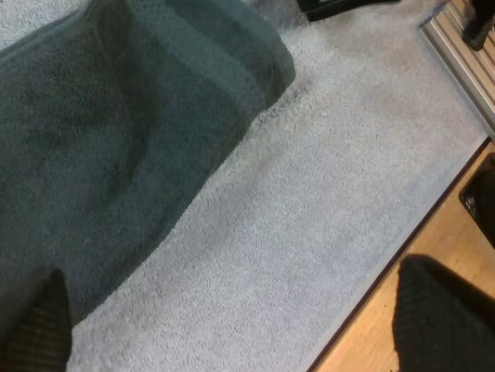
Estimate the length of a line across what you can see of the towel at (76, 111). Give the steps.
True size: about 14.8 cm
Endpoints: (28, 36), (159, 242)
Apparent size = sqrt((159 - 28)^2 + (242 - 36)^2) = 244 px
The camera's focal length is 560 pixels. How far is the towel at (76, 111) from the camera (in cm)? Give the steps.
Depth = focal length * true size / apparent size = 560 * 14.8 / 244 = 34.0 cm
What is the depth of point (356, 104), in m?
0.456
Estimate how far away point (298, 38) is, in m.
0.446
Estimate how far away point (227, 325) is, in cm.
35.4
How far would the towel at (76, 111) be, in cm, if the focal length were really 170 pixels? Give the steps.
Depth = focal length * true size / apparent size = 170 * 14.8 / 244 = 10.3 cm
